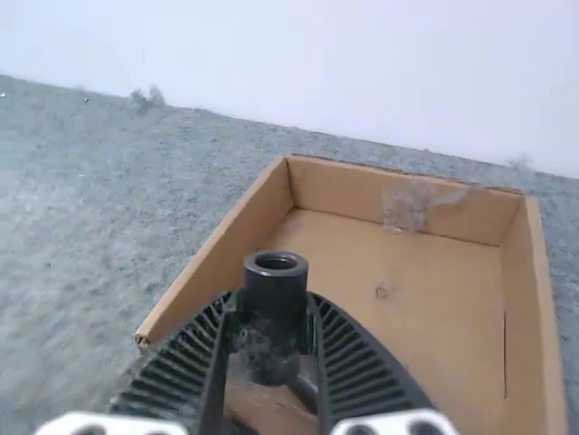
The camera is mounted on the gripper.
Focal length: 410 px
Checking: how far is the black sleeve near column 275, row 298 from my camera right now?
0.113 metres

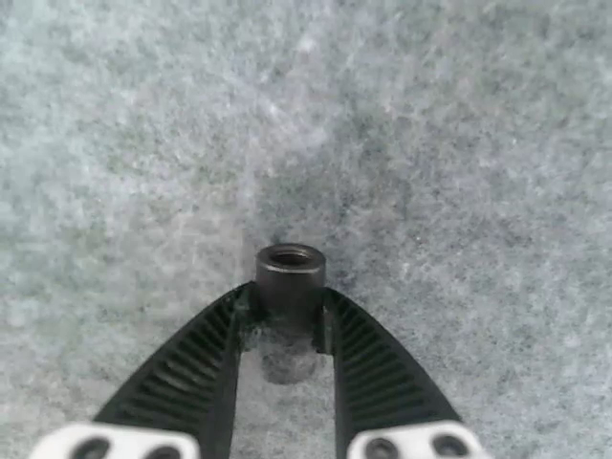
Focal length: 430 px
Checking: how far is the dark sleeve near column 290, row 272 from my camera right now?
0.107 metres

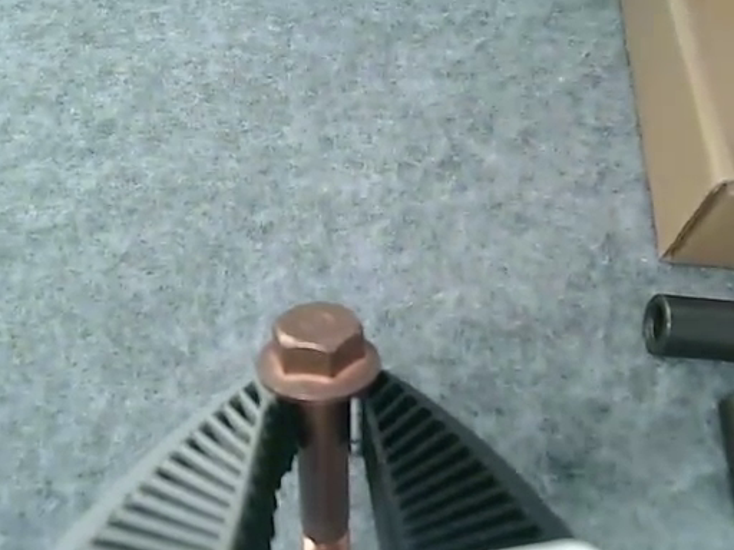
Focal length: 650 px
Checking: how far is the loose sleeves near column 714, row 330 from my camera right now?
0.181 metres

